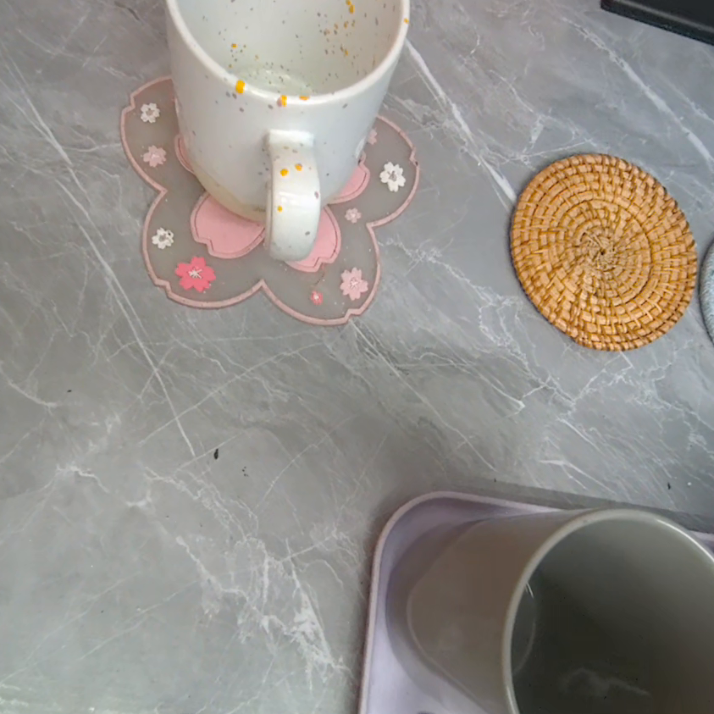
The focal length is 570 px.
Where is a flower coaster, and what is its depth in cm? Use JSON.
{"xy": [206, 257], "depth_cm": 28.4}
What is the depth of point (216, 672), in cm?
25.3
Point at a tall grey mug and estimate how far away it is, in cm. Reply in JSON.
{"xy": [578, 617], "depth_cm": 24.1}
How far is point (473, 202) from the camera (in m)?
0.315
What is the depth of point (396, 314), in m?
0.296
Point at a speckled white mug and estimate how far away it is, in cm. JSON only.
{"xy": [285, 2], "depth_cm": 25.6}
